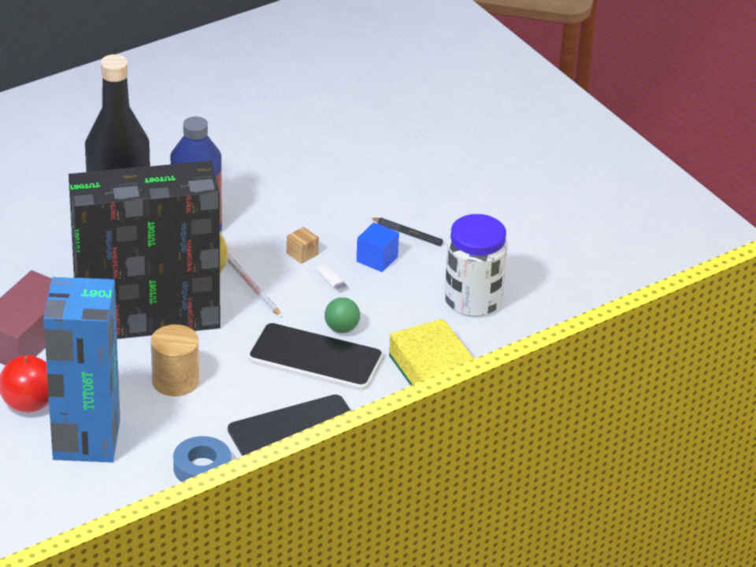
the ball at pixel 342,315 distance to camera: 2.96 m
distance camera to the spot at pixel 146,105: 3.34 m
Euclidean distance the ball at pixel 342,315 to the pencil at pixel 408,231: 0.22 m
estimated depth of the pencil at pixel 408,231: 3.14 m
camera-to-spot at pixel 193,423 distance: 2.86 m
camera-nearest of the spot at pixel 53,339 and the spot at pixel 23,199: the spot at pixel 53,339
